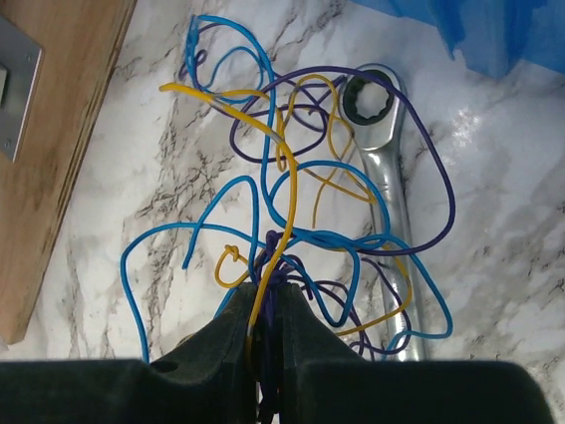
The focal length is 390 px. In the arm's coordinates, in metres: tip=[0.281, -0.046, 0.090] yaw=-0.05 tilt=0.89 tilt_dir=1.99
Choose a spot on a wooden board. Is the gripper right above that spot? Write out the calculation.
Wooden board: at (16, 200)
Going straight down, the gripper lands at: (346, 263)
Gap right in the picture ~ -0.297 m
Gap up in the picture ~ 0.040 m
Picture right, in the arm's axes = (cos(yaw), sin(yaw)) = (cos(-0.05), sin(-0.05)) = (0.999, -0.050)
Picture up, in the arm's axes = (-sin(yaw), cos(yaw)) = (0.050, 0.999)
Move = gap right * picture right + gap up * picture up = -0.297 * (0.999, -0.050) + 0.040 * (0.050, 0.999) = (-0.295, 0.055) m
Goal = tip + move = (0.281, -0.046) + (-0.295, 0.055) = (-0.014, 0.009) m
Distance to move = sqrt((-0.295)**2 + 0.055**2) = 0.300 m
Lined up (within 0.02 m)? 0.300 >= 0.02, so no
